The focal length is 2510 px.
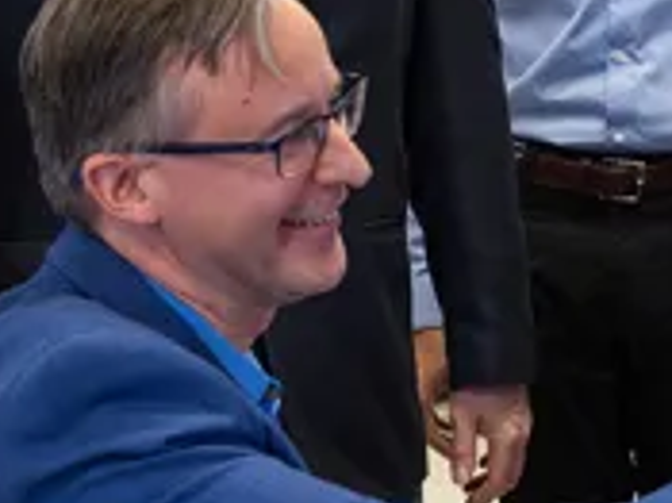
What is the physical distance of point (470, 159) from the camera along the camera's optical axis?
2.31 metres

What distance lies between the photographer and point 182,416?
1.33 metres

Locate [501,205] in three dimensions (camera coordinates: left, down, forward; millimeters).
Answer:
(-153, -43, 2323)

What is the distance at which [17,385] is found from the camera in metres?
1.35

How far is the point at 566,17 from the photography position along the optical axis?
2.87 m

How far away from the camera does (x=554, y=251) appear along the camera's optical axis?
2761 mm

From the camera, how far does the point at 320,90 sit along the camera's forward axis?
146 cm

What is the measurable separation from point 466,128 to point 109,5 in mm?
872

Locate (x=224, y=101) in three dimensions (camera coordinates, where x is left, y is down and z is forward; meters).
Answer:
(0.06, -0.09, 1.44)

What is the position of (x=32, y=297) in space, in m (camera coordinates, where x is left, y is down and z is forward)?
(0.17, 0.03, 1.46)

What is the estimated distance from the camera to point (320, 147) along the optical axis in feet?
4.80

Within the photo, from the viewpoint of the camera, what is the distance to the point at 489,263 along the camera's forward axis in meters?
2.31

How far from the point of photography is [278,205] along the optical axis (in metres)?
1.45
